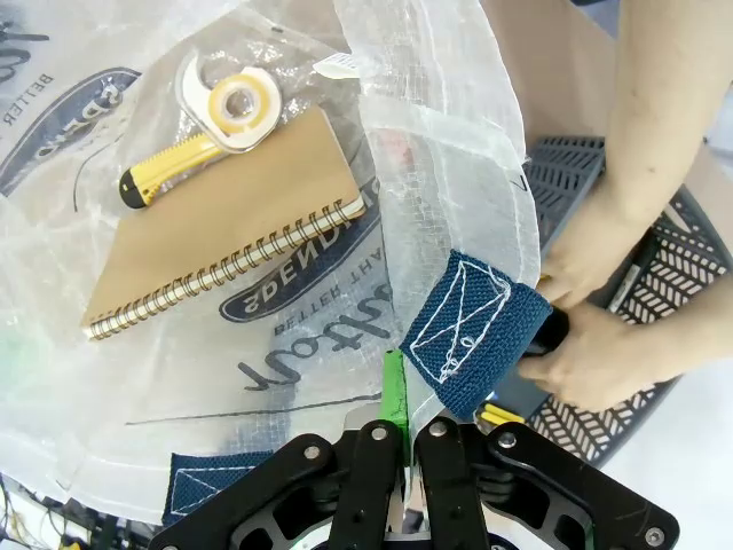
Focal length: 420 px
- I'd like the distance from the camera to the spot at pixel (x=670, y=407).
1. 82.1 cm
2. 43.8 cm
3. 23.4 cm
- 2. 43.8 cm
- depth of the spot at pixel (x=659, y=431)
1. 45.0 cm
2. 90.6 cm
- 1. 45.0 cm
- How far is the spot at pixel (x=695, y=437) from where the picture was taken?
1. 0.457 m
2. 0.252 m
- 1. 0.457 m
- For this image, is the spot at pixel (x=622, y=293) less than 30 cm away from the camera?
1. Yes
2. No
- 2. No
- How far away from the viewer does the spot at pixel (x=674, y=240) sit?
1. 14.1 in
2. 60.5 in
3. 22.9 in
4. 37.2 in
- 1. 14.1 in
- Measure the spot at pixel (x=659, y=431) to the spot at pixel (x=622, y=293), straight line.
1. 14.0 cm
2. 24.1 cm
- 2. 24.1 cm
